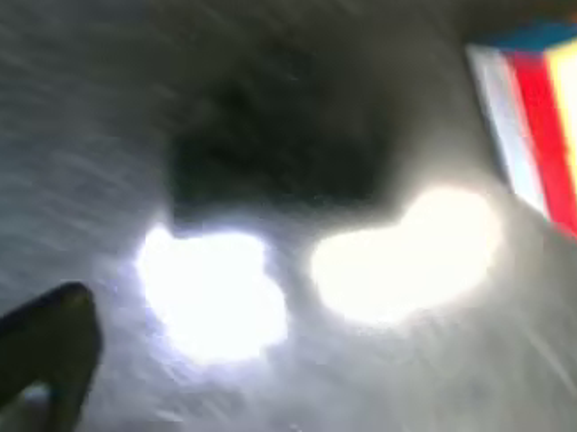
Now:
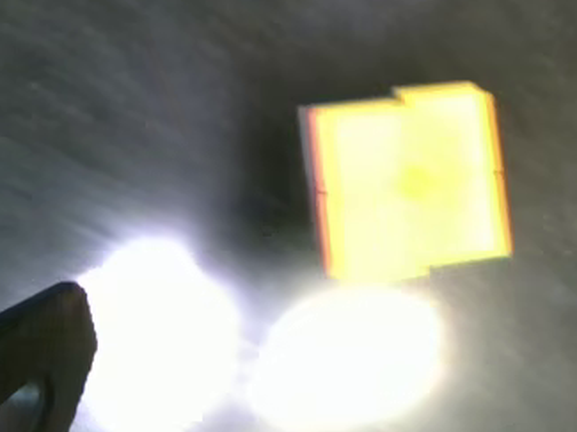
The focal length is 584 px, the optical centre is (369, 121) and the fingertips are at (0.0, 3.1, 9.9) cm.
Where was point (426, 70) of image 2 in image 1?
out of view
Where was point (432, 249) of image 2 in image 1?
out of view
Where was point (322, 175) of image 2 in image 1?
[556, 132]
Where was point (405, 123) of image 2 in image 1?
out of view
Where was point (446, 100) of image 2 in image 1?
out of view
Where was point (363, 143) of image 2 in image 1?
out of view
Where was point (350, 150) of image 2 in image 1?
out of view
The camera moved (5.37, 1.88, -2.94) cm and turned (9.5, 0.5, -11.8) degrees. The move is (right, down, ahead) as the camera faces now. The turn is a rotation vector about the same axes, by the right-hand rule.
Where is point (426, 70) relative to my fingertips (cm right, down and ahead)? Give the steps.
Match in image 1: out of view, so can't triangulate
Depth: about 22.2 cm
Right of the camera = (x - centre x) * depth / focal length = (426 - 369) * 22.2 / 584 = 2.2 cm
Down from the camera = (y - centre y) * depth / focal length = (70 - 121) * 22.2 / 584 = -1.9 cm
Offset = (right, down, depth) - fingertips = (2.2, -1.9, 22.2) - (0.0, 3.1, 9.9) = (2.2, -5.0, 12.3) cm
Between the fingers? no
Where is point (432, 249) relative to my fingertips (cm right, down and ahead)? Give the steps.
Match in image 1: out of view, so can't triangulate
Depth: about 16.5 cm
Right of the camera = (x - centre x) * depth / focal length = (432 - 369) * 16.5 / 584 = 1.8 cm
Down from the camera = (y - centre y) * depth / focal length = (249 - 121) * 16.5 / 584 = 3.6 cm
Offset = (right, down, depth) - fingertips = (1.8, 3.6, 16.5) - (0.0, 3.1, 9.9) = (1.8, 0.5, 6.6) cm
Between the fingers? no
